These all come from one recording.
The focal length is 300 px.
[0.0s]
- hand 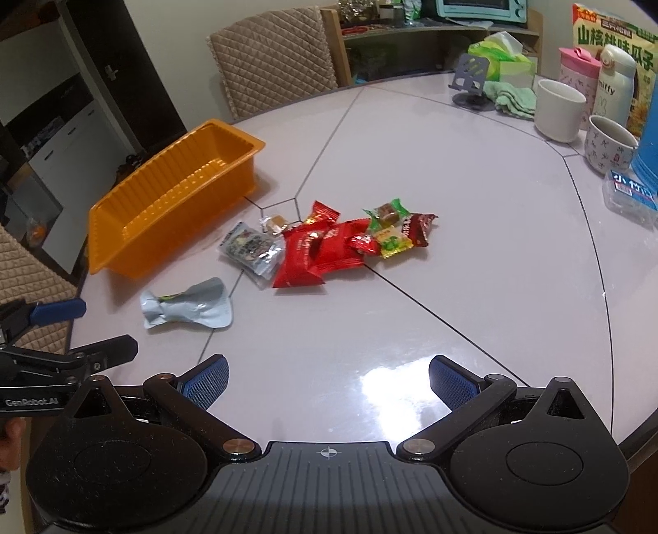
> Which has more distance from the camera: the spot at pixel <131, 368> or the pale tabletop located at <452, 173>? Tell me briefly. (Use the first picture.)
The pale tabletop located at <452, 173> sits farther back.
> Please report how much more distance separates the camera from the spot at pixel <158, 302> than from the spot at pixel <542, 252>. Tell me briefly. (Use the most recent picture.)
By about 1.6 in.
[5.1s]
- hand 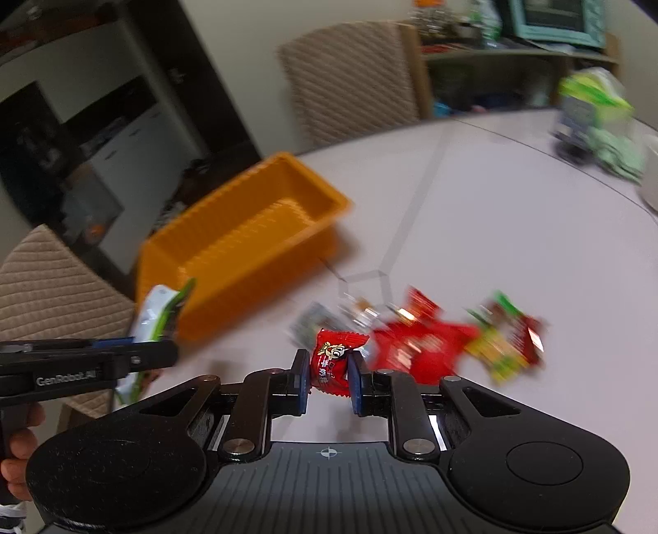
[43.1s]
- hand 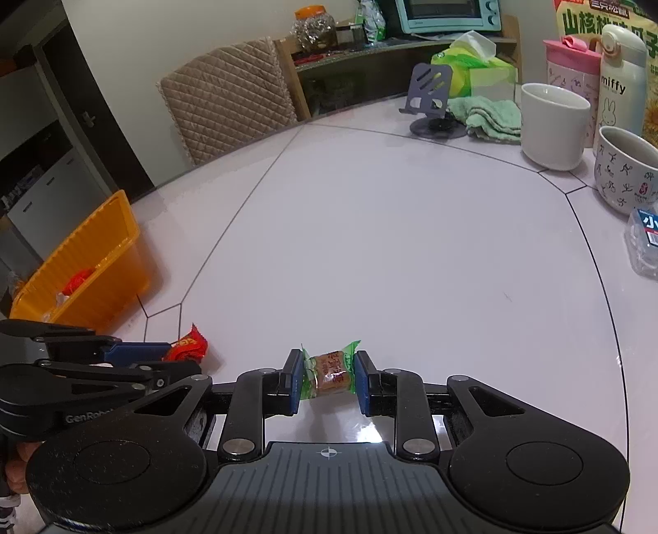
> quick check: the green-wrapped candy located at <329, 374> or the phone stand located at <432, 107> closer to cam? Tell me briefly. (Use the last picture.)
The green-wrapped candy is nearer the lens.
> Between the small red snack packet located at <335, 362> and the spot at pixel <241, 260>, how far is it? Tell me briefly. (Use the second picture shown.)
Close to 12.3 in.
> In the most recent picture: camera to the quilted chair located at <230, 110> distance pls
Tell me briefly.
About 36.3 in from the camera.
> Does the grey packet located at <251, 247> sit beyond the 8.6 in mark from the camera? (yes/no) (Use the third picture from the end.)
yes
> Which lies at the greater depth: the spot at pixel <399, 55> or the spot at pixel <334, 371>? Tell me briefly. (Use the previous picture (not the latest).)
I'd go with the spot at pixel <399, 55>.
